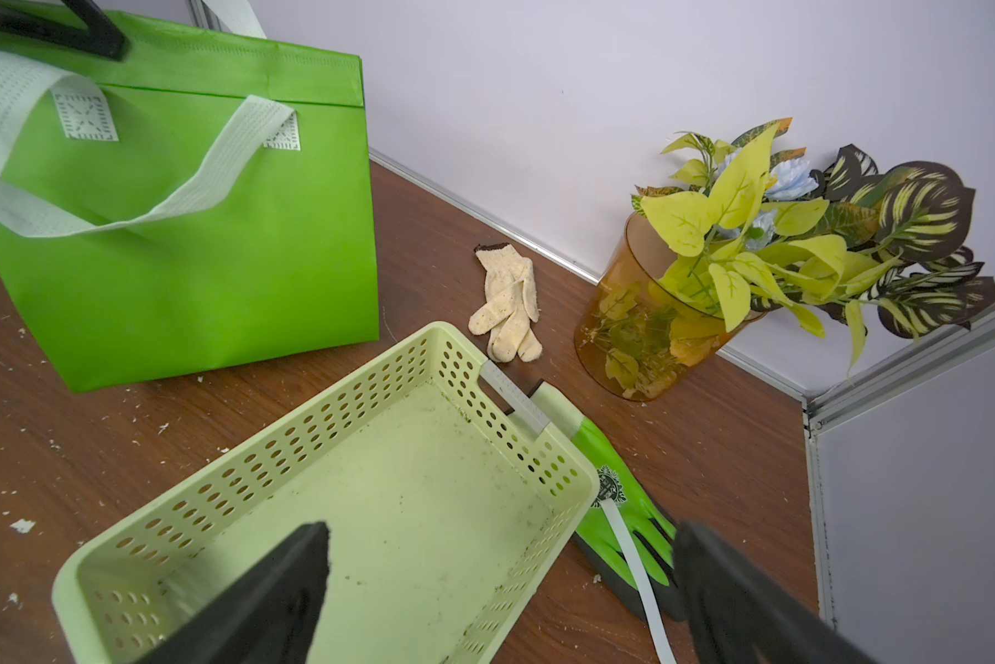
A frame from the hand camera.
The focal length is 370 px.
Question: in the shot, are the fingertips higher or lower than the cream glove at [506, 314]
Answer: lower

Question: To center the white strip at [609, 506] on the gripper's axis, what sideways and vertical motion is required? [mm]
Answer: 122 millimetres to the right / 219 millimetres down

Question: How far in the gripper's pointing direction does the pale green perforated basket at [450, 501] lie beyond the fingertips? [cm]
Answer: 19.3 centimetres

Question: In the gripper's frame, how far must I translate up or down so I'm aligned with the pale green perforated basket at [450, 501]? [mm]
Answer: 210 millimetres down

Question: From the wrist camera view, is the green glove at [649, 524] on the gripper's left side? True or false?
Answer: false

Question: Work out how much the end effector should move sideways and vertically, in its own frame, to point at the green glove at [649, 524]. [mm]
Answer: 165 millimetres to the right / 240 millimetres down

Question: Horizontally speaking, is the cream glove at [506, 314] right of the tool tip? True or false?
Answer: true

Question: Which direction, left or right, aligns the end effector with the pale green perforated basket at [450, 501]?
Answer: left

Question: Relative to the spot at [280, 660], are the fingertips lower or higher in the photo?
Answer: higher

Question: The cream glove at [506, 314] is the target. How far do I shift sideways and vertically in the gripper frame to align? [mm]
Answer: 27 millimetres to the right / 115 millimetres down

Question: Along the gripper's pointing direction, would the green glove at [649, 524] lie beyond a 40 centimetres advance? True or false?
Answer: false

